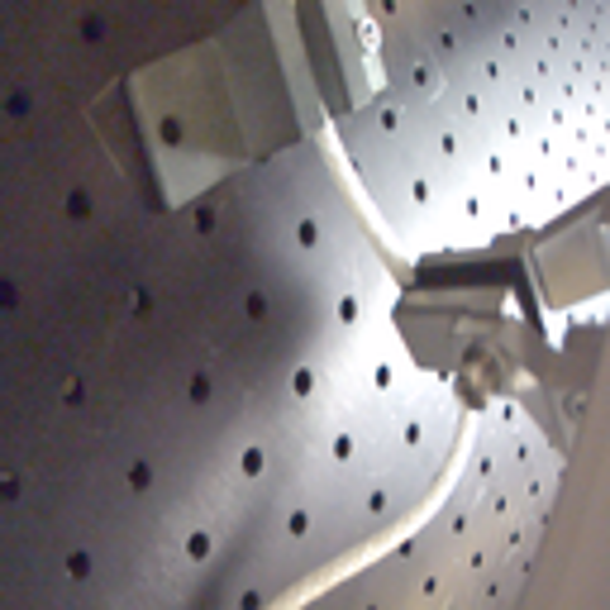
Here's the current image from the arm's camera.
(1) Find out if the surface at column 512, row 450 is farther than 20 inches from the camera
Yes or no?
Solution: no
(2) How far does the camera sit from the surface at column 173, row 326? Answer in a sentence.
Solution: From where the picture was taken, the surface at column 173, row 326 is about 5.0 inches away.
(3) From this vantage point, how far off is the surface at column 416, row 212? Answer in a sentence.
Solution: The distance between the camera and the surface at column 416, row 212 comes out to 7.2 inches.
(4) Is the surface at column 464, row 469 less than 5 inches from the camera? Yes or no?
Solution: no
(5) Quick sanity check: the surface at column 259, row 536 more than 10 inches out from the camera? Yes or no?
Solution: no
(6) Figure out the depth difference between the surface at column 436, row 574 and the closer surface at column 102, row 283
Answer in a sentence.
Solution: Compared with the surface at column 102, row 283, the surface at column 436, row 574 is farther from the lens by 3.3 inches.
